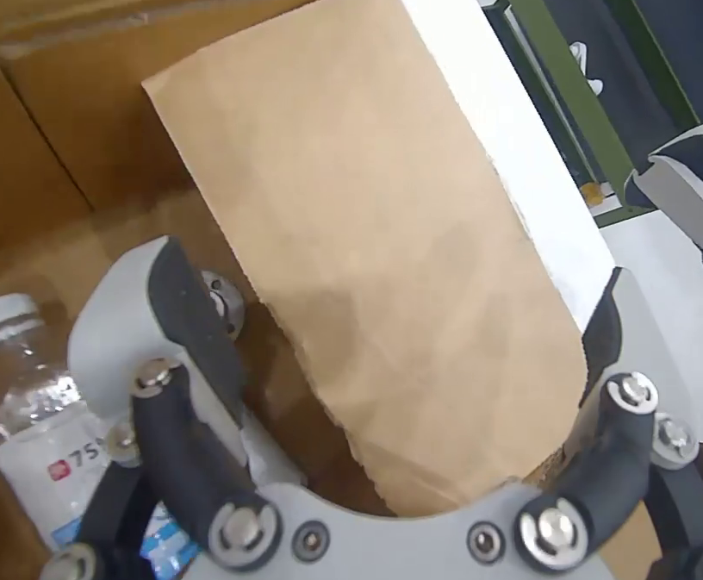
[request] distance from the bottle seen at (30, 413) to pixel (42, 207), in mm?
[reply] 99
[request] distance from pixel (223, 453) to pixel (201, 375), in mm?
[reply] 18
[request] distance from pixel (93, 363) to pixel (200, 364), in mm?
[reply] 19
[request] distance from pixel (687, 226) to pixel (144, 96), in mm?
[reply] 260
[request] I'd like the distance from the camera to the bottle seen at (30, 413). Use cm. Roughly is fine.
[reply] 20
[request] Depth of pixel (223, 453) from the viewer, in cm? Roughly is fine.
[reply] 8
